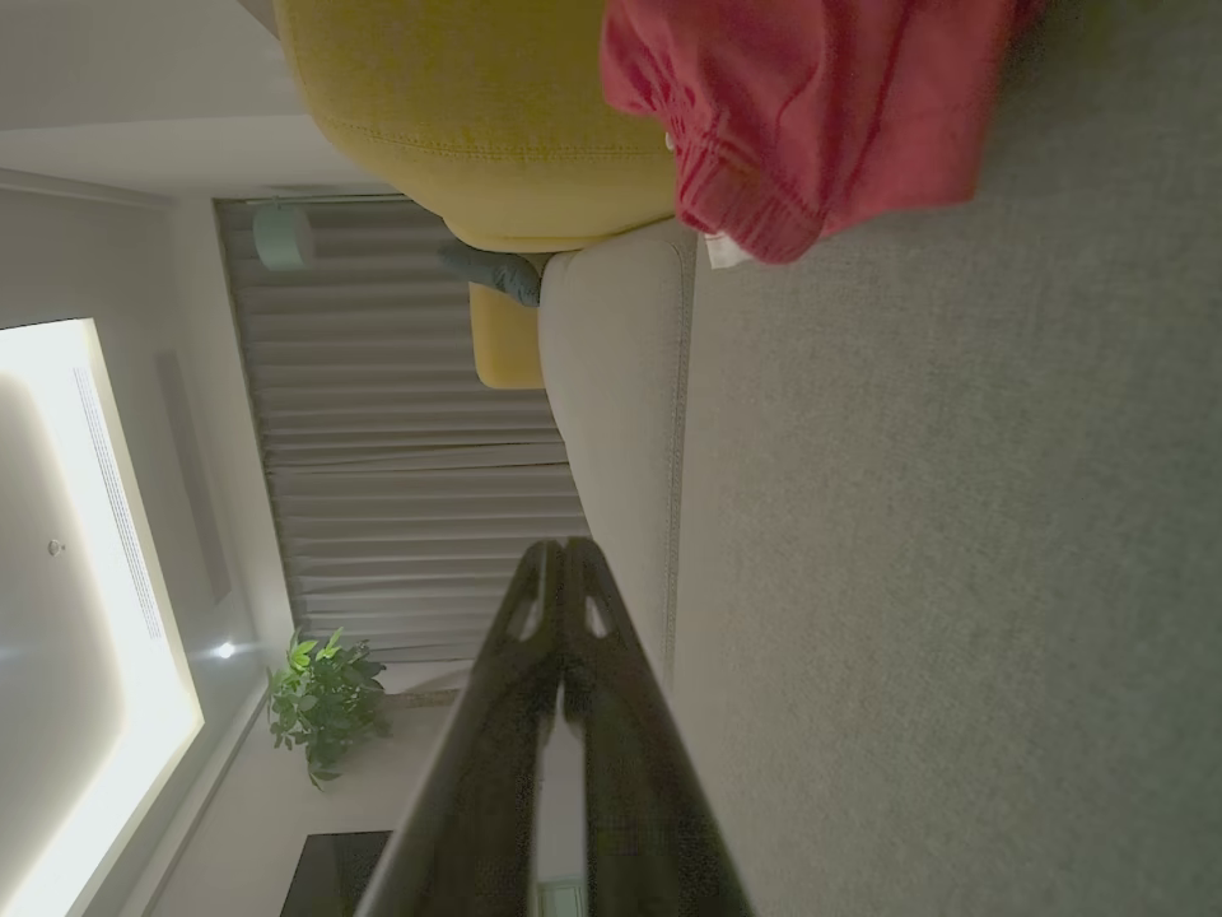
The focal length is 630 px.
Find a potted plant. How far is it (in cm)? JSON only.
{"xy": [326, 701], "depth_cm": 352.6}
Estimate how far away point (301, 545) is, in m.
4.158
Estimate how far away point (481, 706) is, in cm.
7.1
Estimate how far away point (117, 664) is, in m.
2.837
